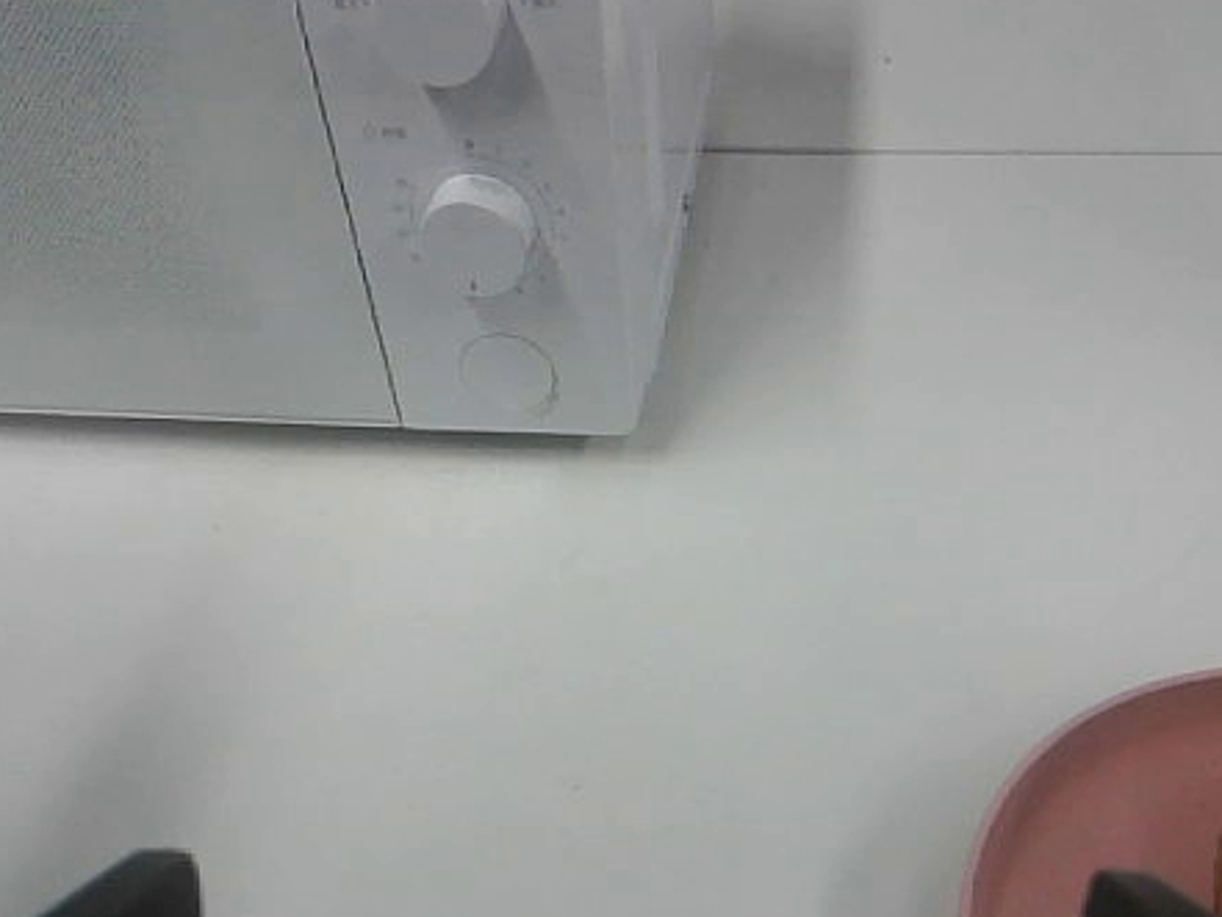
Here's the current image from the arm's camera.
Q1. In image coordinates, must the small round button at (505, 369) move up or down to reach the microwave at (211, 203)?
A1. up

Q2. Does the small round button come in narrower than 7 centimeters?
A2. yes

Q3. Determine whether the small round button is down or up from the pink plate at (1134, 788) in the image.
A3. up

